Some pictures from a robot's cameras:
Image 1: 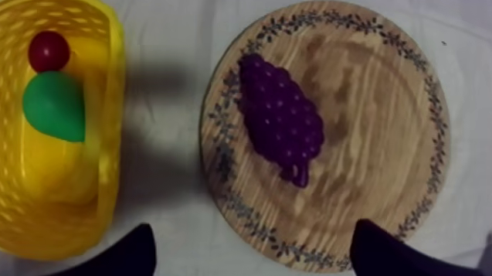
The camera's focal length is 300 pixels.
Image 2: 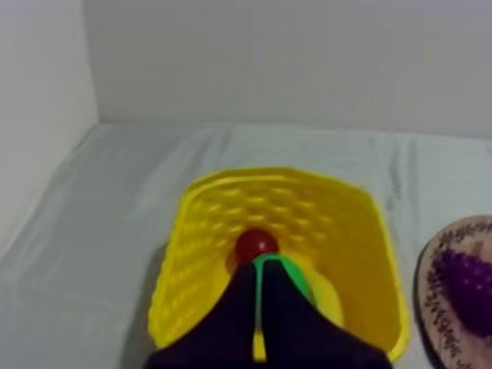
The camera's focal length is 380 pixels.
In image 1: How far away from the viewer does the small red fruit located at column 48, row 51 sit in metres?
0.275 m
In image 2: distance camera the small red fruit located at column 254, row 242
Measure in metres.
0.410 m
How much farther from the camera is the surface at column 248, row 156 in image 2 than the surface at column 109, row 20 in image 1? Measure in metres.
0.420 m
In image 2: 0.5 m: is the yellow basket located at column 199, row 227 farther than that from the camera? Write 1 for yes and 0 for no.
0
